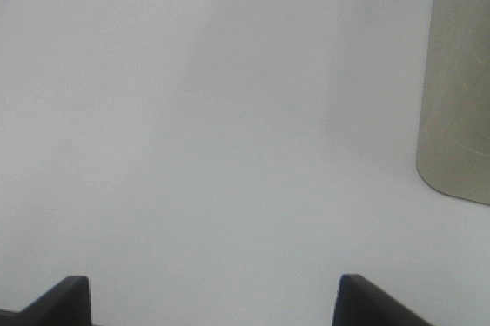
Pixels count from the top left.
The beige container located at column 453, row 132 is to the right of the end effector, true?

Yes

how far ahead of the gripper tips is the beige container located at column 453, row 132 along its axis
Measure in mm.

233 mm

